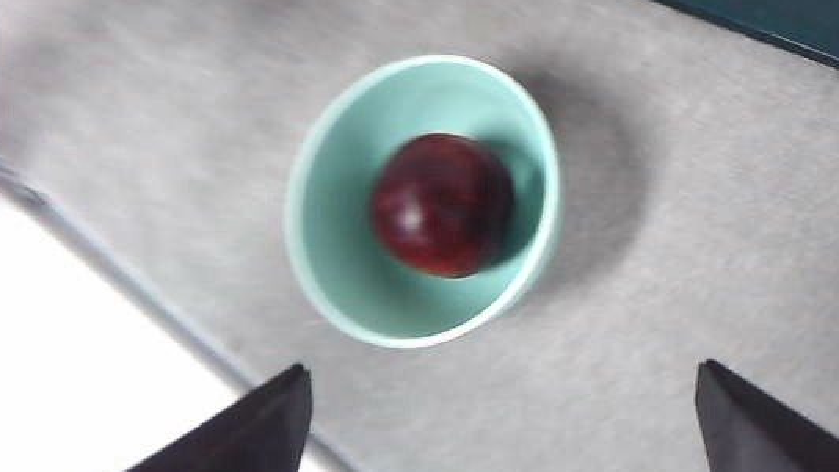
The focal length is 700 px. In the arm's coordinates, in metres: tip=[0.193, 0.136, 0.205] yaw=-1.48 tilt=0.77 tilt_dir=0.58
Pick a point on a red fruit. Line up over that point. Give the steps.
Red fruit: pixel (439, 206)
Where the gripper would land: (689, 413)
Gap right in the image: about -0.080 m
Gap up in the image: about 0.076 m
Image right, in the arm's axes = (cos(yaw), sin(yaw)) = (cos(-1.48), sin(-1.48)) = (0.091, -0.996)
Image up, in the arm's axes = (-sin(yaw), cos(yaw)) = (0.996, 0.091)
Move = gap right * image right + gap up * image up = -0.080 * (0.091, -0.996) + 0.076 * (0.996, 0.091) = (0.068, 0.087) m
Target = tip + move = (0.193, 0.136) + (0.068, 0.087) = (0.261, 0.223) m
Distance to move = sqrt(0.068^2 + 0.087^2) = 0.110 m
Lined up already (within 0.02 m)? 0.110 >= 0.02, so no
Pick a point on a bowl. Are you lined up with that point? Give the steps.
Bowl: pixel (384, 303)
Where the gripper would land: (689, 413)
Gap right in the image: about -0.121 m
Gap up in the image: about 0.044 m
Image right, in the arm's axes = (cos(yaw), sin(yaw)) = (cos(-1.48), sin(-1.48)) = (0.091, -0.996)
Image up, in the arm's axes = (-sin(yaw), cos(yaw)) = (0.996, 0.091)
Move = gap right * image right + gap up * image up = -0.121 * (0.091, -0.996) + 0.044 * (0.996, 0.091) = (0.033, 0.125) m
Target = tip + move = (0.193, 0.136) + (0.033, 0.125) = (0.226, 0.261) m
Distance to move = sqrt(0.033^2 + 0.125^2) = 0.129 m
Lined up (within 0.02 m)? 0.129 >= 0.02, so no
